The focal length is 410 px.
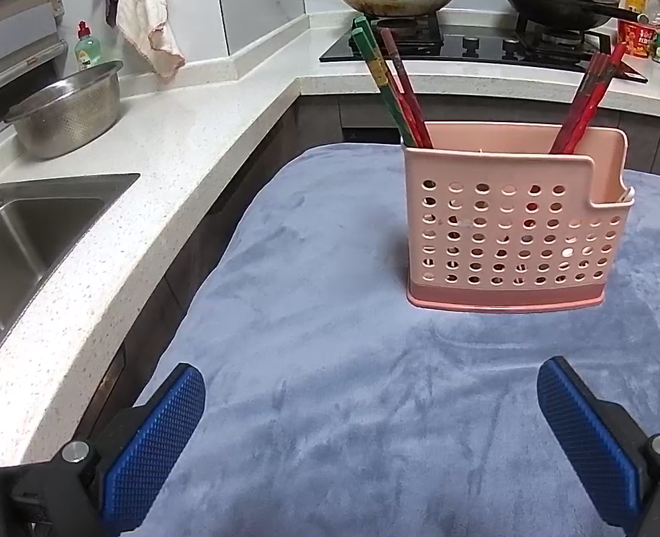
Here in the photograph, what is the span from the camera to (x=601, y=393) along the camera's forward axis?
246 millimetres

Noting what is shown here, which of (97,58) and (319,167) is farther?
(97,58)

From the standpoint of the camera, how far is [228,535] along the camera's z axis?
0.708 ft

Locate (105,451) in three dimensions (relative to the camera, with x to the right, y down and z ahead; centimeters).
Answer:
(-4.9, 4.0, 7.3)

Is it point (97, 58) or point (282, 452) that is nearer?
point (282, 452)

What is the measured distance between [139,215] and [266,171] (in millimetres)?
271

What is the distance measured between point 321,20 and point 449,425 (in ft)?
4.205

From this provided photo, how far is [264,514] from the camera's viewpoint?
8.91 inches

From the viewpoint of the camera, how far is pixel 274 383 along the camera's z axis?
0.305 metres

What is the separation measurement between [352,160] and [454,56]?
1.437ft

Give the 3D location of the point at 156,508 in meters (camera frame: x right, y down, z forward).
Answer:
(-0.124, 0.167, 0.230)

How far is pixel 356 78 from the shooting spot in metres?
0.722

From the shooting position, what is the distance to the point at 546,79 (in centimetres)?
64.4

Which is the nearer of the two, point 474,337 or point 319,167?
point 474,337

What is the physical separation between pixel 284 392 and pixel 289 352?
1.52 inches

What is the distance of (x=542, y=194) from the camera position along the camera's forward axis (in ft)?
0.832

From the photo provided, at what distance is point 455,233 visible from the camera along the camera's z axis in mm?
298
